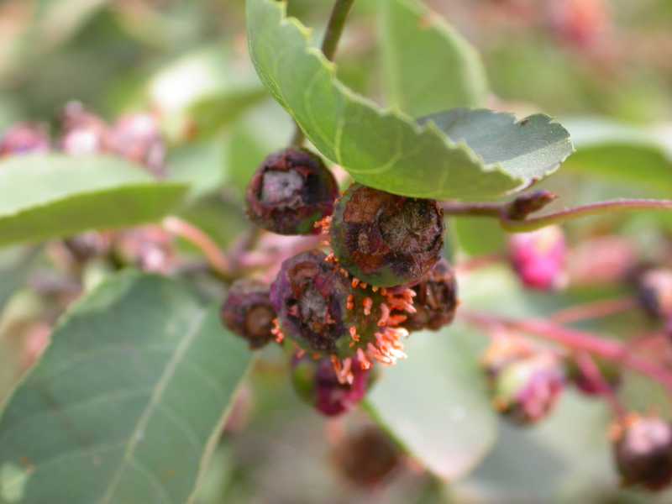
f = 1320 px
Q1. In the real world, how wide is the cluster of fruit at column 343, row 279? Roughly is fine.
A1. Looks like 2 cm.

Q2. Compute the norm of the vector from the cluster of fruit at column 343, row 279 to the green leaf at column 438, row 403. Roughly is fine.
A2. It comes to 4 cm.

